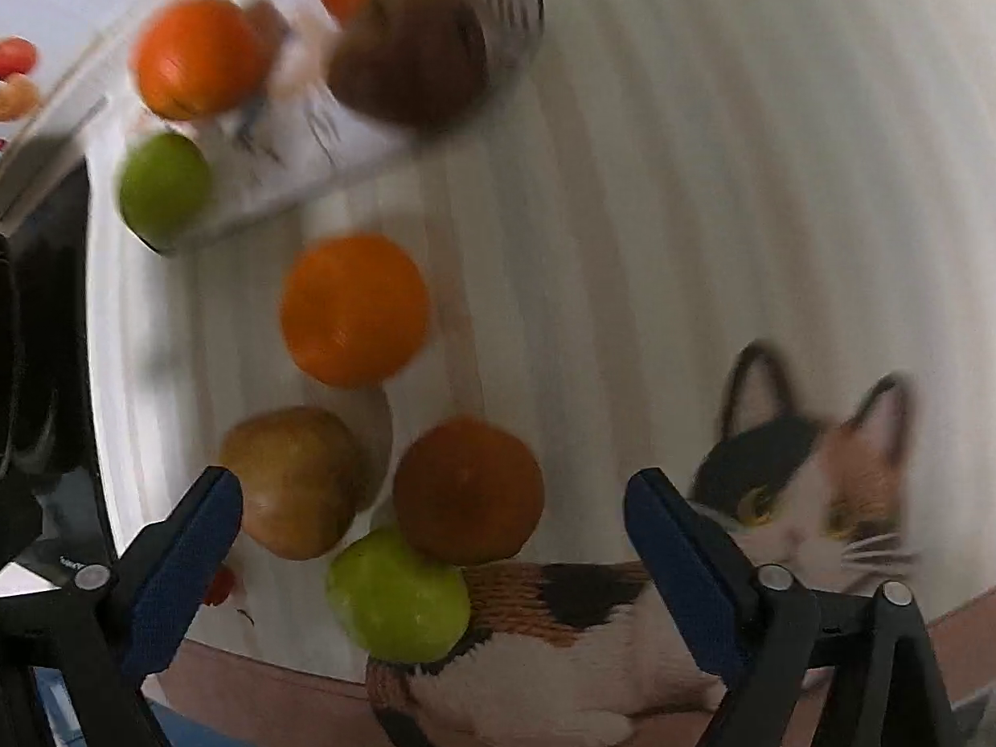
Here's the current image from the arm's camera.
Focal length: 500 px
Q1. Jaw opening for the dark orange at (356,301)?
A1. Approximately 2.3in.

